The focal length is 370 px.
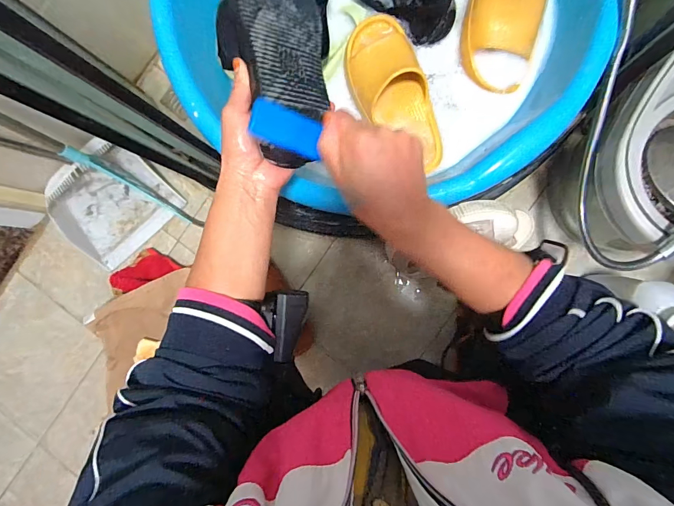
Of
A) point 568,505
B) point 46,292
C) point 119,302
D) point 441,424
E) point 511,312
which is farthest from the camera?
point 46,292

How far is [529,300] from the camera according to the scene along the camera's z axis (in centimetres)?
29.1

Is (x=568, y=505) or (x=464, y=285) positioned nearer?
(x=568, y=505)

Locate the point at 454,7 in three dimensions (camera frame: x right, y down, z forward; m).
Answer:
(0.171, -0.356, 0.541)

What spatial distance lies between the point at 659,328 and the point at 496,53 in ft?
1.409

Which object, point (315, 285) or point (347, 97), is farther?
point (315, 285)

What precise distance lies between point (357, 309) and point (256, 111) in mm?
604

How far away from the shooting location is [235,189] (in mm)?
354

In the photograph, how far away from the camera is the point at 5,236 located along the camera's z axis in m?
0.936

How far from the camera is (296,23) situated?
1.290ft

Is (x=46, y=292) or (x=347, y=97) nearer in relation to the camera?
(x=347, y=97)

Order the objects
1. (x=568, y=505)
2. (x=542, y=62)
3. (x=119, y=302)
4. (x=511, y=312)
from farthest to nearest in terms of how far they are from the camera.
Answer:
(x=119, y=302)
(x=542, y=62)
(x=511, y=312)
(x=568, y=505)

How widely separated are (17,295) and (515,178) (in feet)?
3.945

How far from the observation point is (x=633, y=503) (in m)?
0.171

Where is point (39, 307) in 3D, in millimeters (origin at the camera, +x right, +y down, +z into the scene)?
(-751, 138, 951)

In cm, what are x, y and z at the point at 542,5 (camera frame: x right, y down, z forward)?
(27.1, -32.6, 49.1)

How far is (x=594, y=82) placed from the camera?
442mm

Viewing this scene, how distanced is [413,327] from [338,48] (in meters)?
0.555

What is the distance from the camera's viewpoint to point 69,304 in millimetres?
946

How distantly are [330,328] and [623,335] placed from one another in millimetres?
622

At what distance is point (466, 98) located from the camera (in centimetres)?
55.3

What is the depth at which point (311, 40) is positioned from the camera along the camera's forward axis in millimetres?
399

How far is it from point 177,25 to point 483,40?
1.377 ft
